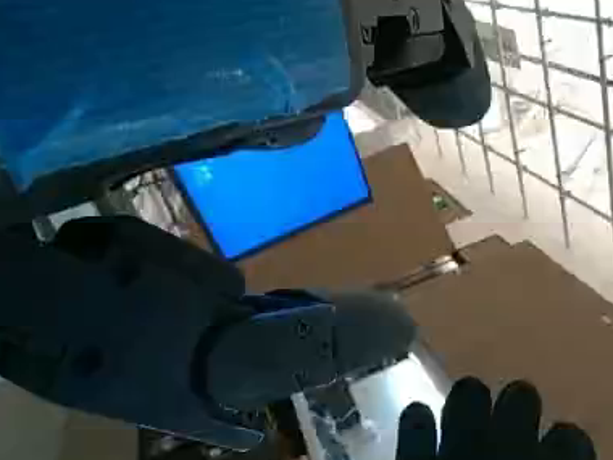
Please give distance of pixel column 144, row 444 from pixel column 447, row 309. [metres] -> about 1.63 meters
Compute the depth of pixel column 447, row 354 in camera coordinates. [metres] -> about 2.90 meters
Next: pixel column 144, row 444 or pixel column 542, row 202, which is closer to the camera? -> pixel column 144, row 444
